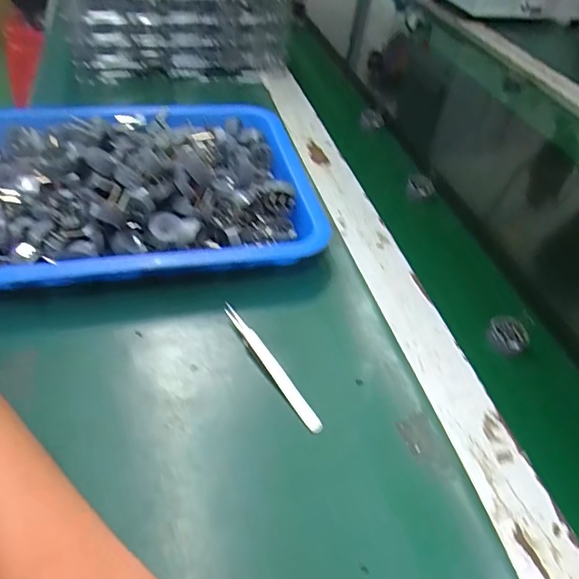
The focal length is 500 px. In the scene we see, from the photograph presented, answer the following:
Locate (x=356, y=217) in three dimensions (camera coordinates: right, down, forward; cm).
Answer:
(6.5, -6.9, 48.1)

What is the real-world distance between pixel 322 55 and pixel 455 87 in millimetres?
317

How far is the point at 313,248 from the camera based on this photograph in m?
0.398

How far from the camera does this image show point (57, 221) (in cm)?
38.8

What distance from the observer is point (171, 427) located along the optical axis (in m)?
0.306

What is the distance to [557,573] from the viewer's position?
0.875 ft

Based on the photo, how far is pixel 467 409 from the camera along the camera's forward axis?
1.103ft

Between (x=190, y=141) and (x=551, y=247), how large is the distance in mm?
1009

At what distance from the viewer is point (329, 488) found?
28.8cm

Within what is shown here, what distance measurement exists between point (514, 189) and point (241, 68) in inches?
39.30

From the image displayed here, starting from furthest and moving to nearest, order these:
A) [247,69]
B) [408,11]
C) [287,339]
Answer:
[408,11] → [247,69] → [287,339]

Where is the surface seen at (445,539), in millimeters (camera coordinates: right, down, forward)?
(83, 134, 266)

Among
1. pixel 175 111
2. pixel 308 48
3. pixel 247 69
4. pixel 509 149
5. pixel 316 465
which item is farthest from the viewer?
pixel 509 149

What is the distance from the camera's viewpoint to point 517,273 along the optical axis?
1247 mm

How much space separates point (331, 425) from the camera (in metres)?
0.318

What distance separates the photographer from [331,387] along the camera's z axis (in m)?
0.338

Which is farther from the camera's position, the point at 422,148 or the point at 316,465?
the point at 422,148

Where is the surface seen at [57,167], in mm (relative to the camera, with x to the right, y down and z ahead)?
(-182, -95, 390)

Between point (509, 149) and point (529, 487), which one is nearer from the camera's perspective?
point (529, 487)

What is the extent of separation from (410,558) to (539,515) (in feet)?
0.286

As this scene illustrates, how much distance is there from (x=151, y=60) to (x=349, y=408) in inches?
22.51

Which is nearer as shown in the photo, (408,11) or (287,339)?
(287,339)
